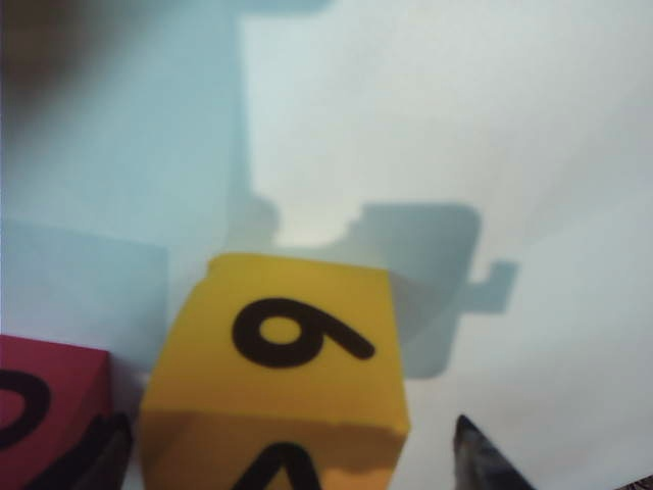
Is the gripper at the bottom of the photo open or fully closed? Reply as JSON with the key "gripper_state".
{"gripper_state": "open"}
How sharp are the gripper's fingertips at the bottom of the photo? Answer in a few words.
Blurry, out of focus
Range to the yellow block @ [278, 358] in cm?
9.2
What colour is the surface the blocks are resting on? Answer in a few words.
White
